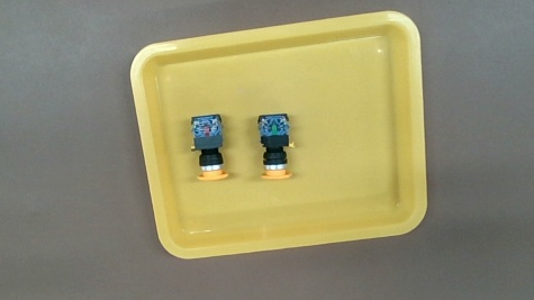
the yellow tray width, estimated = 33 centimeters
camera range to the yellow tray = 56 centimeters
